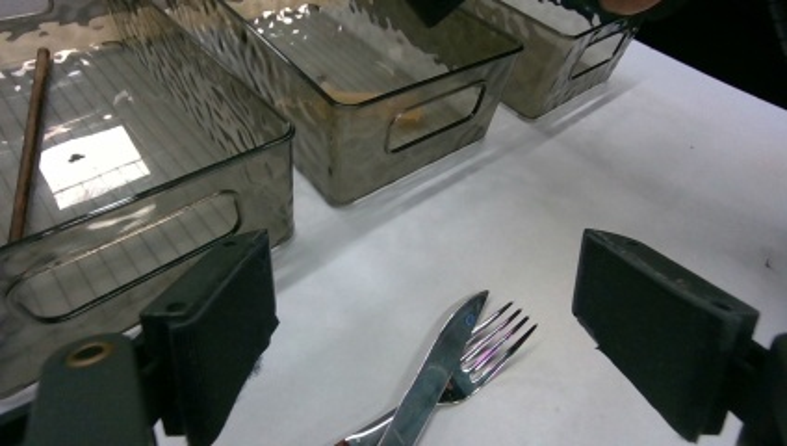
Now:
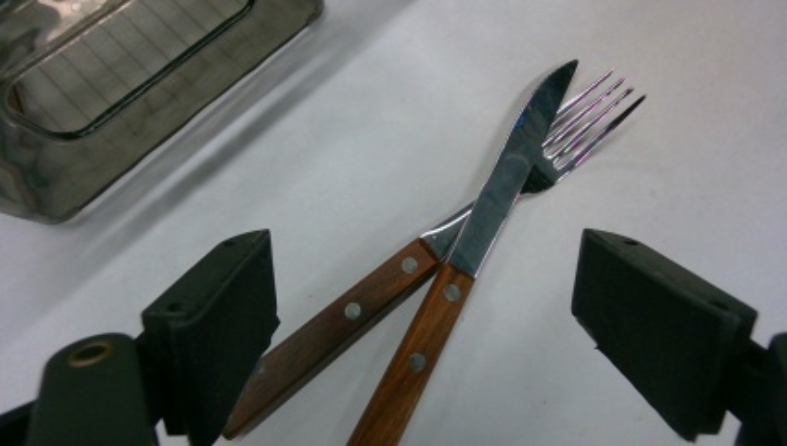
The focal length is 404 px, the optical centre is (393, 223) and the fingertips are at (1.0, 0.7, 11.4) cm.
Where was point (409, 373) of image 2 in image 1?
out of view
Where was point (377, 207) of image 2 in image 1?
[309, 406]
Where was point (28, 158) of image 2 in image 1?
[2, 340]
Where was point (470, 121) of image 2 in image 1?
[401, 333]
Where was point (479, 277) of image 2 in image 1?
out of view
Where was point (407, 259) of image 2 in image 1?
out of view
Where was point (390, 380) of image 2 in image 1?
out of view
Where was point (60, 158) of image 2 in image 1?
[30, 338]
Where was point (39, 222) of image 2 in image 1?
out of view
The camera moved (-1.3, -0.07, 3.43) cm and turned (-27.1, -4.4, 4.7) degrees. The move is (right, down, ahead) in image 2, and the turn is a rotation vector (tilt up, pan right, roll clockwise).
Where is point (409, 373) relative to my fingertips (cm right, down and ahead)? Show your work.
Same point in image 1: out of view, so can't triangulate
Estimated depth ≈ 14.4 cm
Right of the camera = (x - centre x) × depth / focal length = (409 - 393) × 14.4 / 404 = 0.6 cm
Down from the camera = (y - centre y) × depth / focal length = (373 - 223) × 14.4 / 404 = 5.3 cm
From the fingertips = (right, down, depth) - fingertips = (0.6, 5.3, 14.4) - (1.0, 0.7, 11.4) = (-0.4, 4.6, 3.0) cm
Would closing now pinch that exact spot? no
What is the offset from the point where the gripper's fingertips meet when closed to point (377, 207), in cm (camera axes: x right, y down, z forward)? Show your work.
Same point in image 1: (309, 406)
Lens distortion: small, but the shift is too small to rely on once the turn is undone
Estimated depth ≈ 16.5 cm
Right of the camera = (x - centre x) × depth / focal length = (377 - 393) × 16.5 / 404 = -0.7 cm
Down from the camera = (y - centre y) × depth / focal length = (207 - 223) × 16.5 / 404 = -0.7 cm
From the fingertips = (right, down, depth) - fingertips = (-0.7, -0.7, 16.5) - (1.0, 0.7, 11.4) = (-1.7, -1.4, 5.1) cm
Would closing now pinch that exact spot? no
